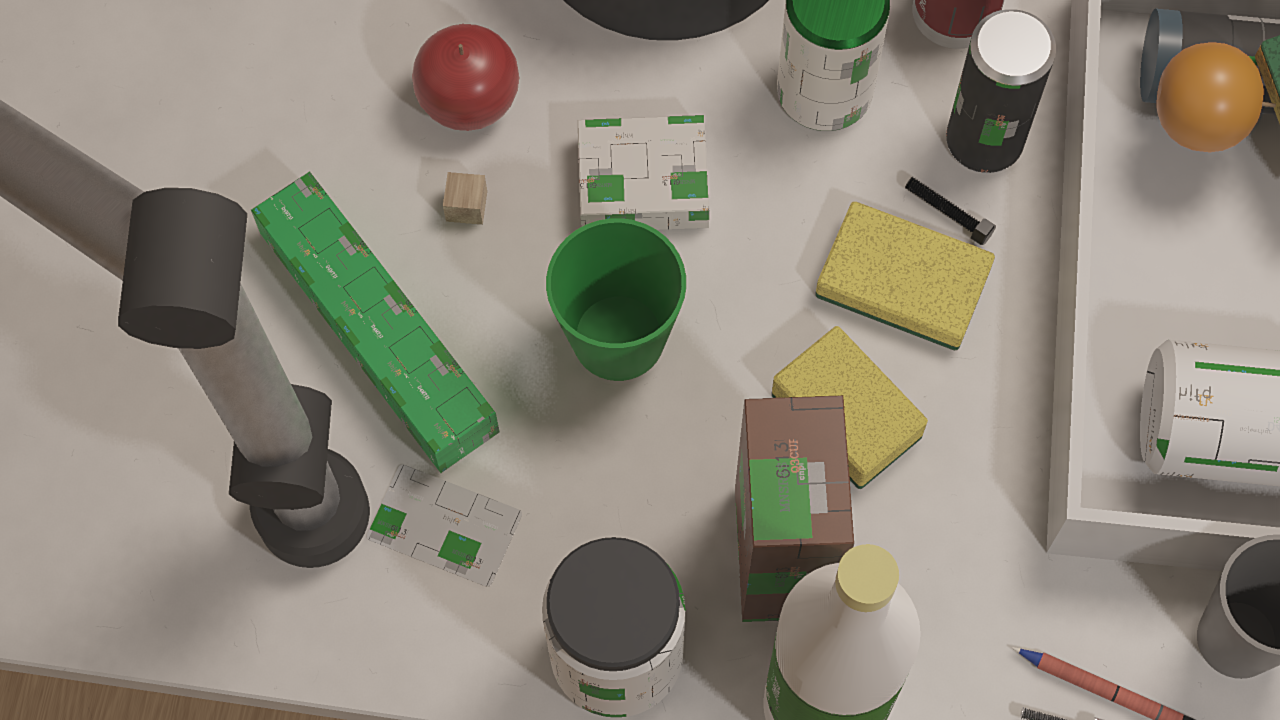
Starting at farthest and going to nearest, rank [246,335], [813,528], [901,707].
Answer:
[901,707]
[813,528]
[246,335]

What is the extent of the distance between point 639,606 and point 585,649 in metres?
0.039

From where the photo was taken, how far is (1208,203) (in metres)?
1.486

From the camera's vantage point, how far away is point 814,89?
4.771ft

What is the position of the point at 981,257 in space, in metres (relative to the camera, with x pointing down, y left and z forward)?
(-0.067, -0.222, 1.450)

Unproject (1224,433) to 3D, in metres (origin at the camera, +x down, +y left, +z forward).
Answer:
(0.044, -0.353, 1.349)

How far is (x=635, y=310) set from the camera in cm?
146.0

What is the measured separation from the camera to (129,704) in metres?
2.314

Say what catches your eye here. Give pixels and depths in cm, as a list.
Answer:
- box (644, 171): 146.8 cm
- bottle (843, 642): 114.9 cm

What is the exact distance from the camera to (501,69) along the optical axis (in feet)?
4.809

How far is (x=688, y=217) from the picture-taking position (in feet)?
4.816

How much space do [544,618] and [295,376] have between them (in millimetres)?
278

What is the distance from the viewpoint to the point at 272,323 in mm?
1463

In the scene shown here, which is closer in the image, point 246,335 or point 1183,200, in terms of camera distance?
point 246,335

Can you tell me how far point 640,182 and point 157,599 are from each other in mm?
409

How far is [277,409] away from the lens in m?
1.193

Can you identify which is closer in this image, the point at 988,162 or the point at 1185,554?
the point at 1185,554

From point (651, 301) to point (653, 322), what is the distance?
0.050ft
